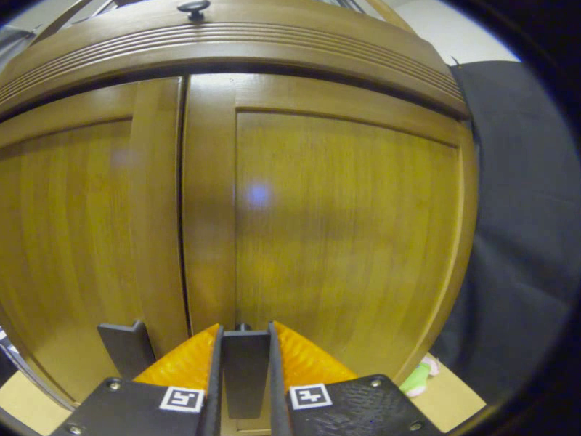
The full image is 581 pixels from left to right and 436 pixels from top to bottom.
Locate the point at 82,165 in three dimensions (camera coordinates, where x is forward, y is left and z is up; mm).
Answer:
(99, 128, 42)

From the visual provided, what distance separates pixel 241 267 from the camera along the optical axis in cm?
13.6

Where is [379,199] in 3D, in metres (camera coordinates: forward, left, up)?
(0.154, -0.063, 0.015)

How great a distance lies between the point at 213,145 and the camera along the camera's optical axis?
12.0 cm

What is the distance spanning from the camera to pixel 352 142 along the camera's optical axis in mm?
142

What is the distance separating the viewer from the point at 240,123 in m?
0.122

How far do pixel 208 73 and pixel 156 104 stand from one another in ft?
0.143

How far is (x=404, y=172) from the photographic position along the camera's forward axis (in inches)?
6.19

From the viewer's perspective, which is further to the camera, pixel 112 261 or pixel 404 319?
pixel 404 319

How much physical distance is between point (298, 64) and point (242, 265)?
0.157m

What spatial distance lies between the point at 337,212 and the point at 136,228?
0.125 meters

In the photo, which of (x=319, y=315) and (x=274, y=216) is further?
(x=319, y=315)

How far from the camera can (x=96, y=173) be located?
4.07 inches

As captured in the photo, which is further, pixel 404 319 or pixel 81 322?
pixel 404 319

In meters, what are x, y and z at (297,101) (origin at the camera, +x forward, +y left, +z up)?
(0.129, -0.008, 0.082)

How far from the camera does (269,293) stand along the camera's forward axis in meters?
0.144

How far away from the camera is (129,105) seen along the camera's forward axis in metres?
0.102

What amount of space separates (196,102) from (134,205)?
0.263 ft

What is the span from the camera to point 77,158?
0.318ft

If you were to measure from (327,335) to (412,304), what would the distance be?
0.305 ft

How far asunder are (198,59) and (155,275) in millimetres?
164
